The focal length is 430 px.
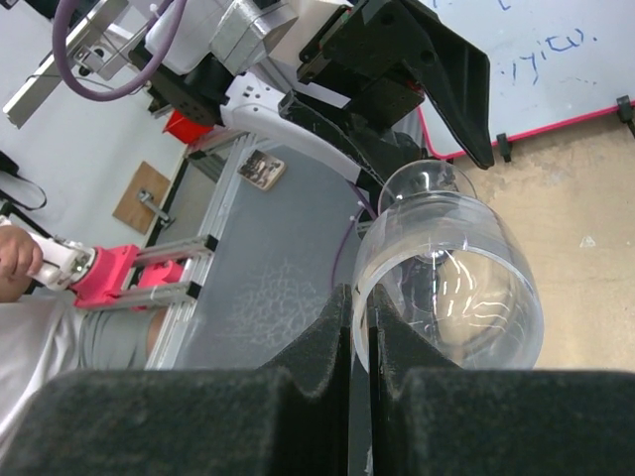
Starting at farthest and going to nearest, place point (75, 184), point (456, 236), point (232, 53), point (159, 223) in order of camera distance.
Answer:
point (159, 223)
point (75, 184)
point (232, 53)
point (456, 236)

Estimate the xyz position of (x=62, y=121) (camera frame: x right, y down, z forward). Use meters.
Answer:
(-1.463, -0.671, 2.650)

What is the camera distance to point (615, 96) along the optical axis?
0.498 m

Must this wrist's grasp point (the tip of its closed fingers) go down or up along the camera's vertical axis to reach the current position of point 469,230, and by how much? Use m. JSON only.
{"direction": "up", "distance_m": 0.020}

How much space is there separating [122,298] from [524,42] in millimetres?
940

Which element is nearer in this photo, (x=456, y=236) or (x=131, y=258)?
(x=456, y=236)

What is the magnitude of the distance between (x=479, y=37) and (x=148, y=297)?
798 millimetres

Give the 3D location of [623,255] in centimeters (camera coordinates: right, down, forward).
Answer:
(33.9, 1.9, 44.1)

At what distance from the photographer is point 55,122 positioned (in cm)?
262.5

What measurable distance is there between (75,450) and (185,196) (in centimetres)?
319.5

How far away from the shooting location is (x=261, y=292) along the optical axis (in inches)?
30.46

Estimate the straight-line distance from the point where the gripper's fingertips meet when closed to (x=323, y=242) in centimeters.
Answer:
59.1

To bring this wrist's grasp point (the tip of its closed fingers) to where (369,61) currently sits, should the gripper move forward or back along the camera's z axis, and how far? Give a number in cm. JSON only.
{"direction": "forward", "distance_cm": 13.2}

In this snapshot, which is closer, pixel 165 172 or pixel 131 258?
pixel 131 258

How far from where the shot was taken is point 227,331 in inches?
30.46

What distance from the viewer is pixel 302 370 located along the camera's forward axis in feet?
0.248

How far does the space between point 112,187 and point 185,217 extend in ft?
1.506

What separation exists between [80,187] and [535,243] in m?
2.738

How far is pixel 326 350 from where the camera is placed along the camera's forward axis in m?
0.085

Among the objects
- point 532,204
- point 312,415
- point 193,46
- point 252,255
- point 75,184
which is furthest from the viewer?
point 75,184

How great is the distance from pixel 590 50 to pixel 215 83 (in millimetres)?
466

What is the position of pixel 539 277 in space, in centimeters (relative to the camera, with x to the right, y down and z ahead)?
(26.5, 4.7, 48.9)

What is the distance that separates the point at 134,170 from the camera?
2.964m

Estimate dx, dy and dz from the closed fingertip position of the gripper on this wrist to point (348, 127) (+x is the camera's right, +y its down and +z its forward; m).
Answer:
(0.008, -0.099, 0.169)

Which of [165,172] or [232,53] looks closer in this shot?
[232,53]

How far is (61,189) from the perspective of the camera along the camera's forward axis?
259.1 centimetres

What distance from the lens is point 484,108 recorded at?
0.925ft
